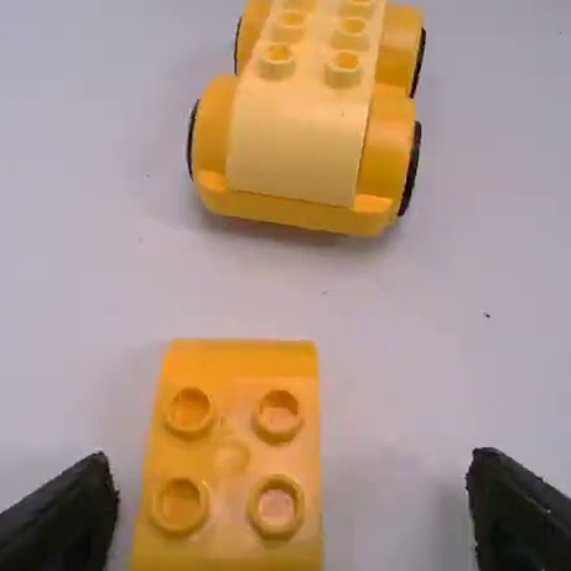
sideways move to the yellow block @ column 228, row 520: left 1.0 cm
